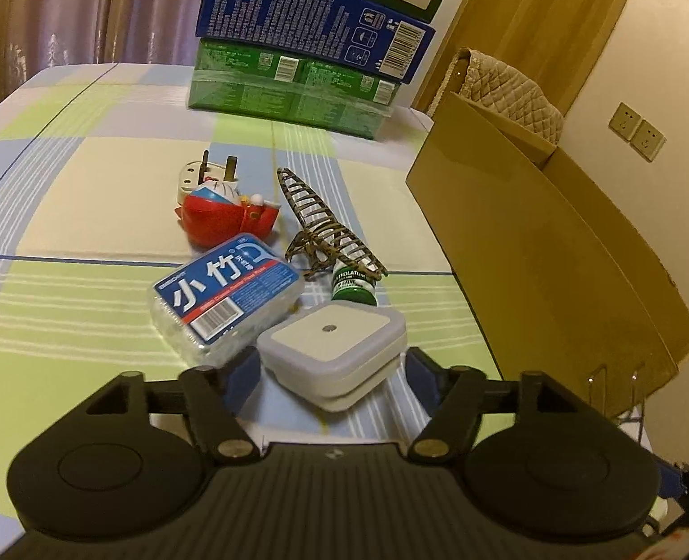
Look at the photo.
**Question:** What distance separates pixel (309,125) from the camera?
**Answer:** 40.9 centimeters

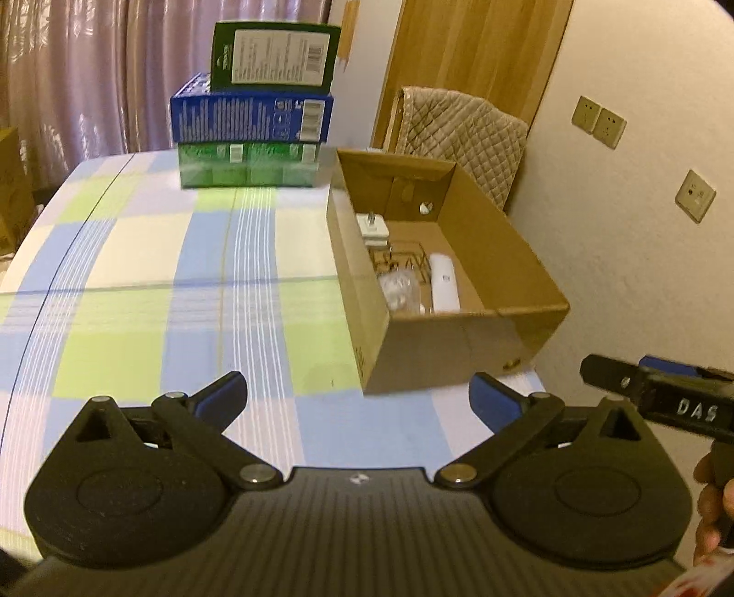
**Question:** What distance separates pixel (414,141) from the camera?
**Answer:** 77.6 centimeters

